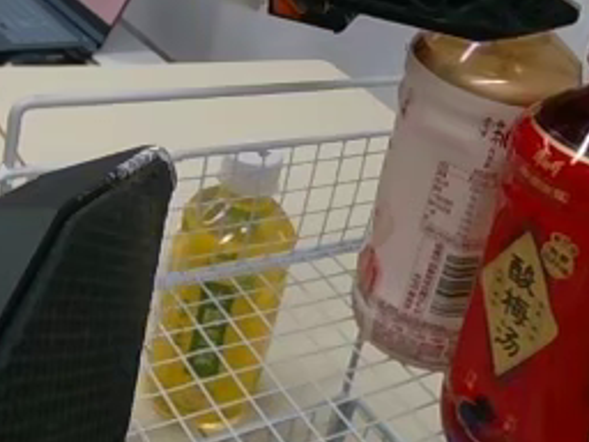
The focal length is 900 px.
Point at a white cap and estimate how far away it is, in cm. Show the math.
Pixel: (256, 169)
Opposite edges: (219, 173), (281, 173)
Apparent size = 281 − 219 = 62 px
Actual size ≈ 3.1 cm
Distance from the camera = focal length × actual size / apparent size = 900 × 3.1 / 62 = 45.0 cm
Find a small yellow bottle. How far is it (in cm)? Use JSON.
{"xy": [215, 323], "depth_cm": 45.4}
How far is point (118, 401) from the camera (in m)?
0.084
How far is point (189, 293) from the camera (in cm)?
43.4
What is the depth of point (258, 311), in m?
0.471
